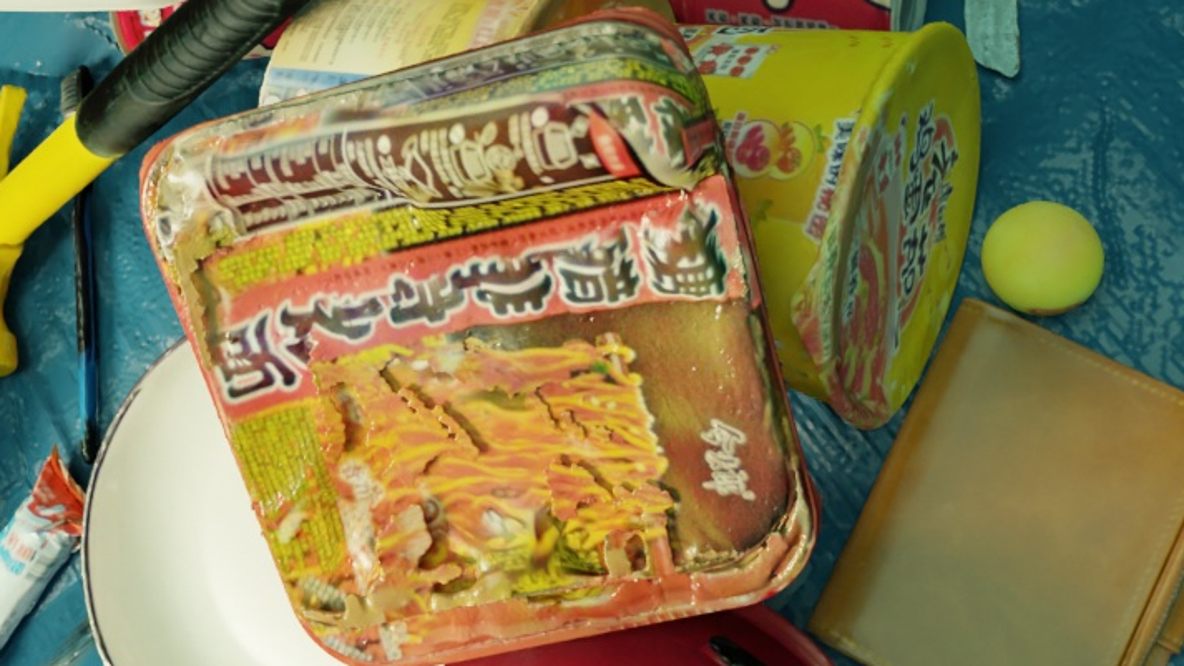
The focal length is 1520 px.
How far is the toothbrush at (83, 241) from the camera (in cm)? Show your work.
Edge pixels: (75, 67), (85, 462)
True span across the view ~ 18.0 cm
Span in the image = sqrt((85 - 75)**2 + (462 - 67)**2) = 395 px
Depth = focal length * true span / span in the image = 1520 * 18.0 / 395 = 69.3 cm
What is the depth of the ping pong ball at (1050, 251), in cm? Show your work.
Edge pixels: (981, 258), (1105, 258)
True span across the view ~ 4.4 cm
Span in the image = 1105 - 981 = 124 px
Depth = focal length * true span / span in the image = 1520 * 4.4 / 124 = 53.9 cm
